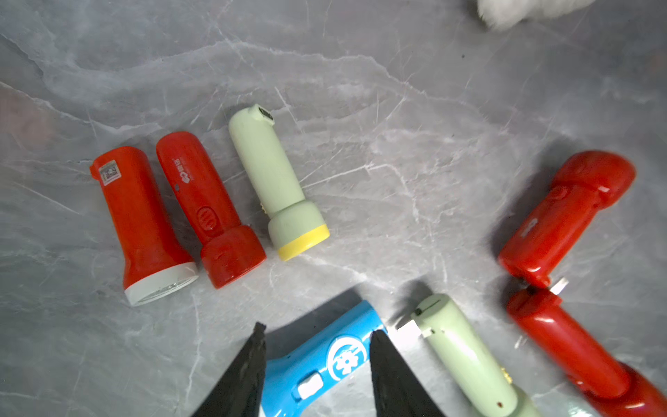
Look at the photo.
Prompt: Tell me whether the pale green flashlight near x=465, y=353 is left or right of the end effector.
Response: The answer is right.

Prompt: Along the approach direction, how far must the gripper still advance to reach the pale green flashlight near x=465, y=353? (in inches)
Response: Still 2.2 in.

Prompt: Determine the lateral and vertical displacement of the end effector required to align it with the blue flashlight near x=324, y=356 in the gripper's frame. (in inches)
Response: The sideways and vertical offset from the gripper's axis to the blue flashlight near x=324, y=356 is 0.1 in to the right and 3.4 in down.

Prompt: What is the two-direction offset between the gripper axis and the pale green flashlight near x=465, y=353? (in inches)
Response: Go 4.5 in to the right and 3.7 in down.

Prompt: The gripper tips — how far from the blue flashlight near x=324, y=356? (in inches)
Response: I estimate 3.9 in.

